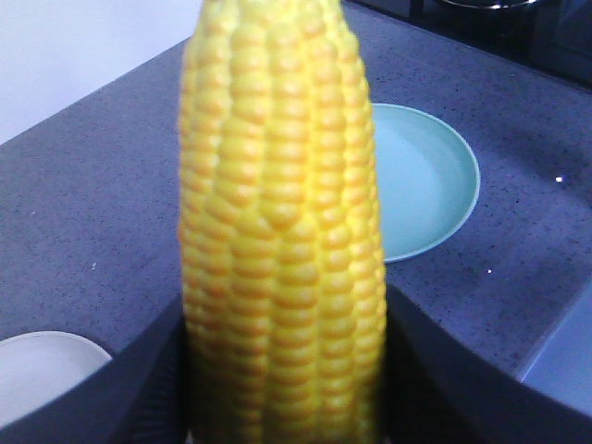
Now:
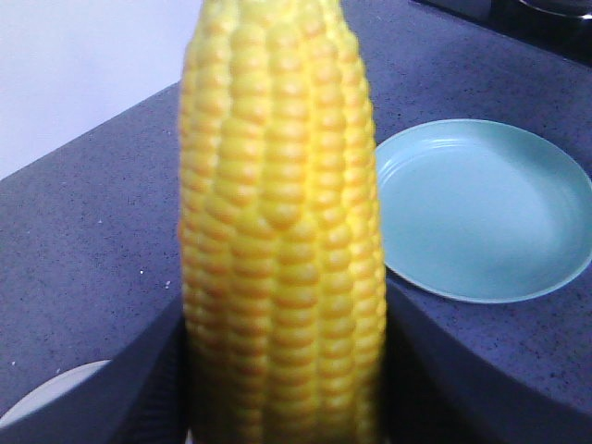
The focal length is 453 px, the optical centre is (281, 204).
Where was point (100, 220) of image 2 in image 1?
[35, 211]
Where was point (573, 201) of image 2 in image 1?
[452, 172]
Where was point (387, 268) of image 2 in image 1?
hidden
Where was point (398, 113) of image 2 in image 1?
hidden
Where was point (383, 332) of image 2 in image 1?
on the gripper
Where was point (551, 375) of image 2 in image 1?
hidden
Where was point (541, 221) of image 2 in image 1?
[425, 192]
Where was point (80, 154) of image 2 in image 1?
[18, 151]
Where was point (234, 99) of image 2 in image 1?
moved
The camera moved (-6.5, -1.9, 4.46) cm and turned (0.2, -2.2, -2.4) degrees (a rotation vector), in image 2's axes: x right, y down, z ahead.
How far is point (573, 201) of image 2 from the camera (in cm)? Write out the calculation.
Same point in image 1: (452, 172)
Lens distortion: small
Corrected for the turn = (452, 172) rotated by (-0.2, 2.2, 2.4) degrees = (473, 181)
Shift in x = 473 - 573 = -100 px
Pixels from centre = 473 - 281 = 192 px
Depth = (focal length * move right - pixels from centre * move ahead) / shift = (453 * (-6.5) - 192 * 4.46) / (-100) = (-2944.5 - 856.32) / (-100) = -3800.82 / (-100) = 38.0 cm
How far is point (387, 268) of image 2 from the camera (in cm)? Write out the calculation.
Same point in image 1: hidden, so can't triangulate
Estimated depth ~ 37.7 cm
